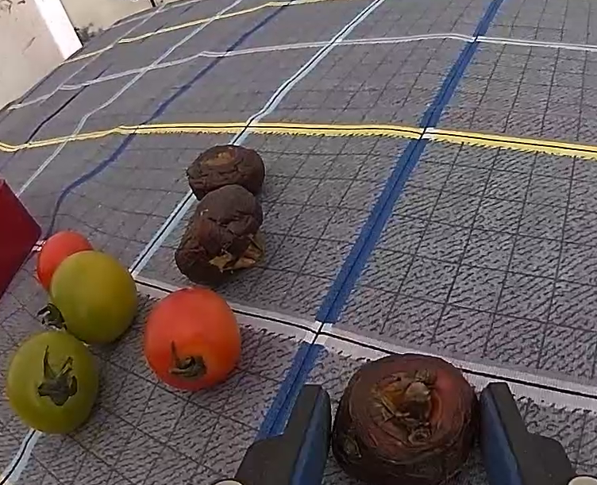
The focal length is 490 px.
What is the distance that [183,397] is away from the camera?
15.7 centimetres

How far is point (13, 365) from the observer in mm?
153

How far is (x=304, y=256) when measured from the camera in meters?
0.183

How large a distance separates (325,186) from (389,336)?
8.5 centimetres

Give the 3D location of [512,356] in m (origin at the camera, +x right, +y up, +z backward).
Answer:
(0.060, -0.032, -0.127)

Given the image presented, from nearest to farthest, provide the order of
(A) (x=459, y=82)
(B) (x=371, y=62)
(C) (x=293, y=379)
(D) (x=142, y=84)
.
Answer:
(C) (x=293, y=379)
(A) (x=459, y=82)
(B) (x=371, y=62)
(D) (x=142, y=84)

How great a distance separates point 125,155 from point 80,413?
19.7 cm

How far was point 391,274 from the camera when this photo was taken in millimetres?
163

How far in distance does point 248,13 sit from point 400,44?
0.232m

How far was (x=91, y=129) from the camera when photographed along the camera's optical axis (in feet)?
1.229

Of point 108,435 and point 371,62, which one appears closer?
point 108,435

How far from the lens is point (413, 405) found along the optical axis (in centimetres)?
10.3

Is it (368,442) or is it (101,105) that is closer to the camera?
(368,442)

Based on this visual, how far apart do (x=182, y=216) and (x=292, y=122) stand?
0.255 feet

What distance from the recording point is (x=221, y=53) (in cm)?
39.0

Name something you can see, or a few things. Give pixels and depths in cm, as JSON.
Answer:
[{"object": "brown fruit", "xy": [406, 421], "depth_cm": 10.2}]

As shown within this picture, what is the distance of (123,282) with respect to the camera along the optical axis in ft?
0.595

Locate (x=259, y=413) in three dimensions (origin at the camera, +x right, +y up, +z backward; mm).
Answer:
(-13, -52, -143)
